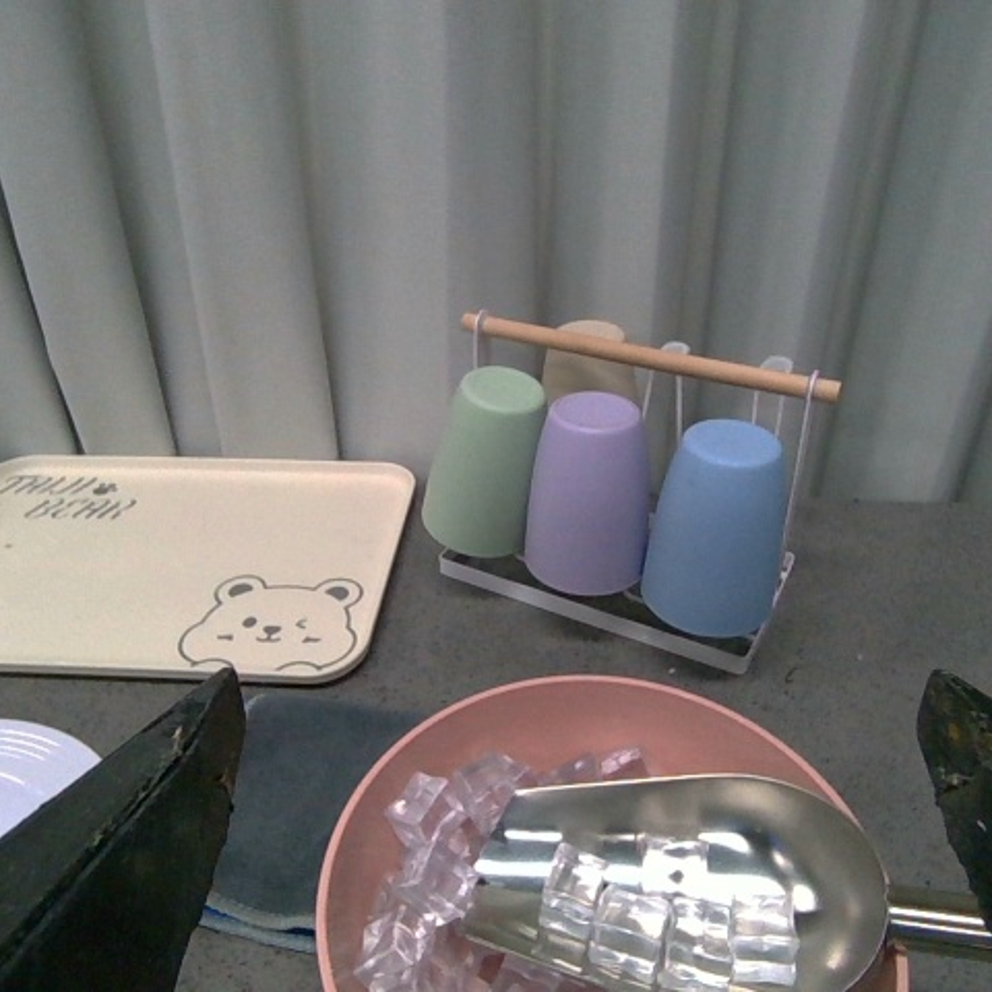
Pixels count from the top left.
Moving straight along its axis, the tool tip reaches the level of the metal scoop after 12 centimetres.
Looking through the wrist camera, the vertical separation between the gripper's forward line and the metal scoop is 18 centimetres down.
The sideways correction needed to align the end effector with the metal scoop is 9 centimetres right.
